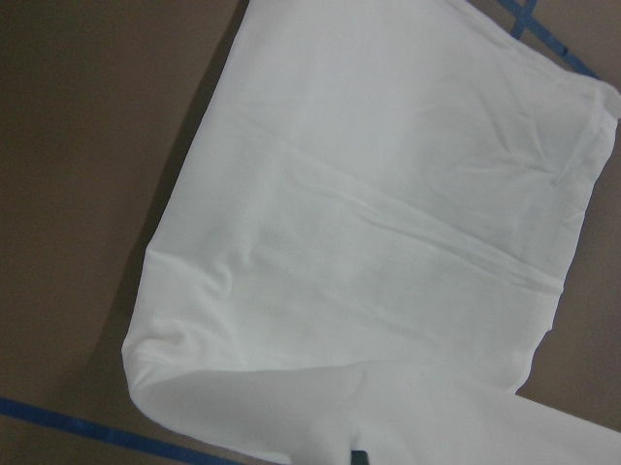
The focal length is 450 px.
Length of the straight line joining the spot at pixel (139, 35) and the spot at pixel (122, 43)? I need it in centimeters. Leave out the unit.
1.1
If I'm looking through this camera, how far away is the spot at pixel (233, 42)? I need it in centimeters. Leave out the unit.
28.3
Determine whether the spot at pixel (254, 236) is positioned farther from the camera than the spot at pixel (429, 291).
no
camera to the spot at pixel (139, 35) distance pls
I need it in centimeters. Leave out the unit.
26.6
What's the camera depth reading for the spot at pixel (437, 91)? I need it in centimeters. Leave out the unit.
33.3
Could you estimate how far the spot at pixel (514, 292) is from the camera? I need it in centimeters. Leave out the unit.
38.1
